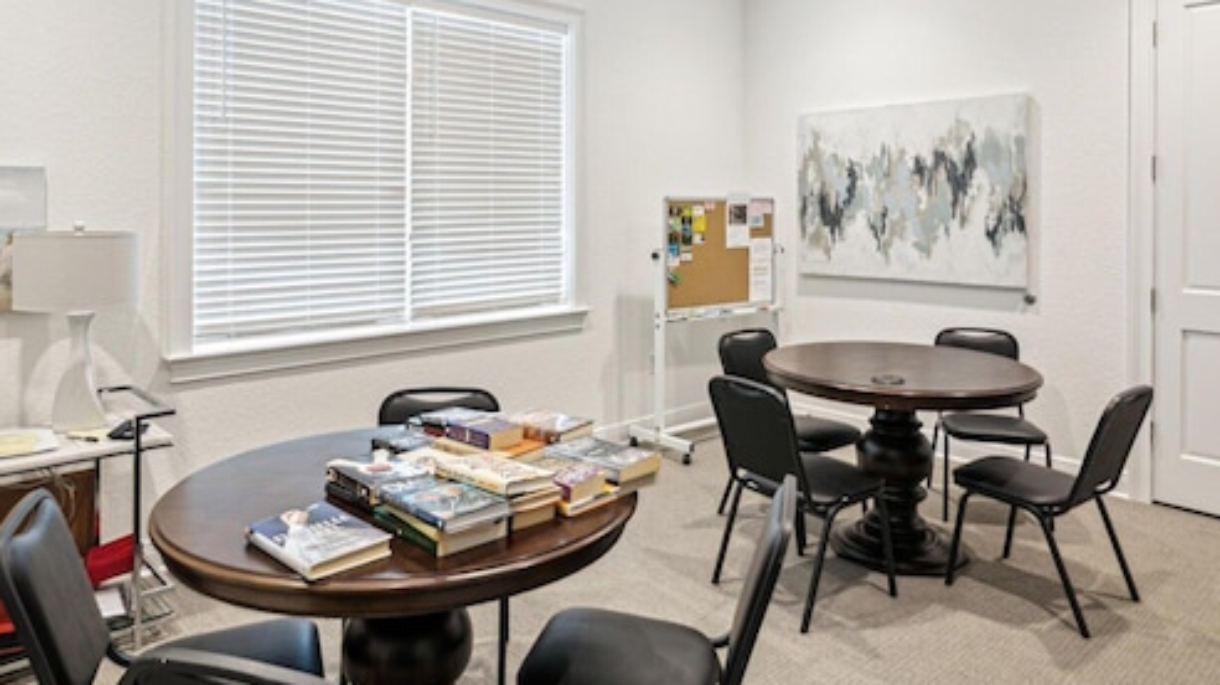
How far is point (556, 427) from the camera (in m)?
2.18
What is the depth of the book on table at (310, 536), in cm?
160.3
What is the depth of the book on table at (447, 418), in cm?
230.9
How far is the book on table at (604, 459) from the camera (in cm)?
199.8
